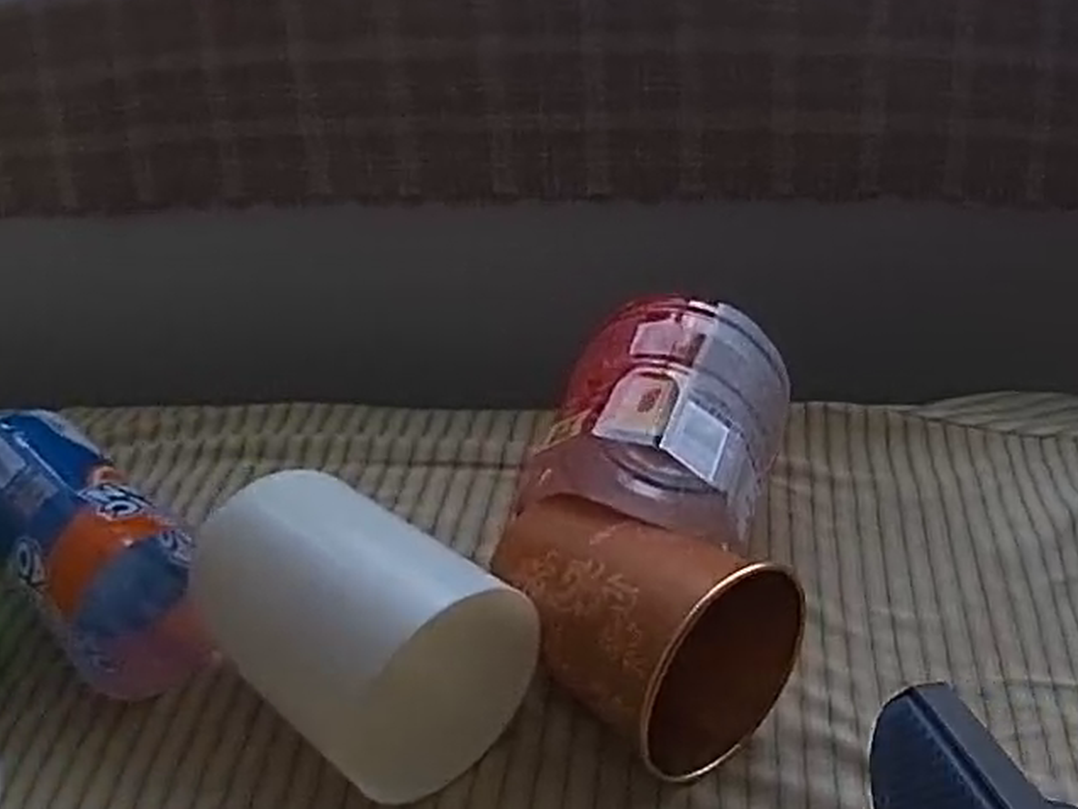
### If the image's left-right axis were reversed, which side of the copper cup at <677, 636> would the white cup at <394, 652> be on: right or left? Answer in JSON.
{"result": "right"}

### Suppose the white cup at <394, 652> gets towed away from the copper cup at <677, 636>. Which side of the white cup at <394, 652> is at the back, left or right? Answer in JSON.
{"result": "right"}

